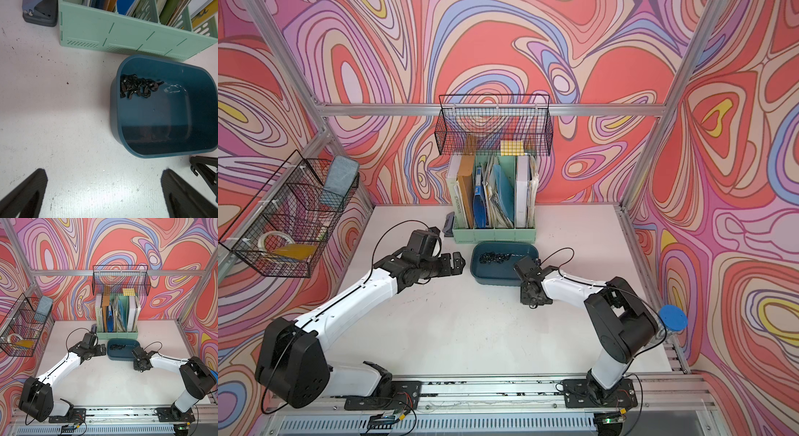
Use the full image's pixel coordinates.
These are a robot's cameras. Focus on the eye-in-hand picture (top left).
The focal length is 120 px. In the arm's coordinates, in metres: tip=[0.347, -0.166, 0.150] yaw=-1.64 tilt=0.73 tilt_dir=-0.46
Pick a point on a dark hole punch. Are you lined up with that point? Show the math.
Dark hole punch: pixel (39, 13)
Where the gripper would land if it went straight down: (79, 151)
Error right in the picture ≈ -0.082 m
Error up in the picture ≈ 0.228 m
Picture right, in the arm's axes = (cos(yaw), sin(yaw)) = (cos(-1.64), sin(-1.64)) = (-0.069, -0.998)
Picture up, in the arm's axes = (-sin(yaw), cos(yaw)) = (0.998, -0.069)
Move = error right · picture right + error up · picture up = -0.082 · (-0.069, -0.998) + 0.228 · (0.998, -0.069) = (0.233, 0.066) m
Target = tip + move = (0.347, -0.166) + (0.233, 0.066) = (0.580, -0.100) m
Distance to move = √(0.233² + 0.066²) = 0.242 m
Lined up (within 0.02 m)? 0.242 ≥ 0.02, so no
